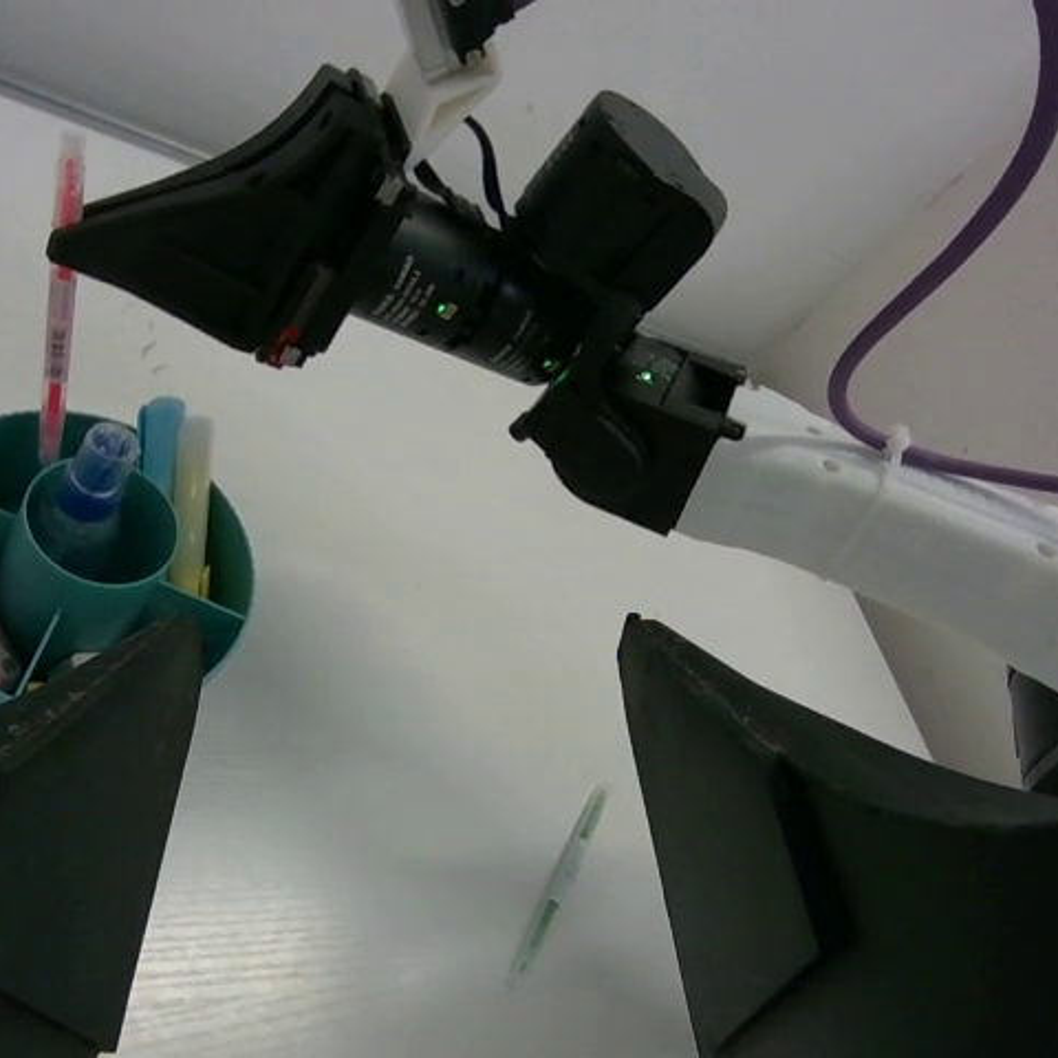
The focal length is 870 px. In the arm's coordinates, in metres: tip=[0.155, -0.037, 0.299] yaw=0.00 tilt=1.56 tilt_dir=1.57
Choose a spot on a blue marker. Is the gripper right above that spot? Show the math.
Blue marker: pixel (87, 474)
Spot straight below the gripper: (27, 980)
Offset right in the picture ≈ -0.049 m (as if seen from straight overhead; perspective puts the point's pixel right of the landing spot)
Offset up in the picture ≈ 0.141 m
Picture right, in the arm's axes = (cos(yaw), sin(yaw)) = (cos(0.00), sin(0.00)) = (1.000, 0.000)
Picture up, in the arm's axes = (-sin(yaw), cos(yaw)) = (0.000, 1.000)
Move = offset right × picture right + offset up × picture up = -0.049 × (1.000, 0.000) + 0.141 × (0.000, 1.000) = (-0.049, 0.141) m
Goal = tip + move = (0.155, -0.037) + (-0.049, 0.141) = (0.106, 0.104) m
Length of the move = √((-0.049)² + 0.141²) = 0.149 m
Lined up (within 0.02 m)? 0.149 ≥ 0.02, so no
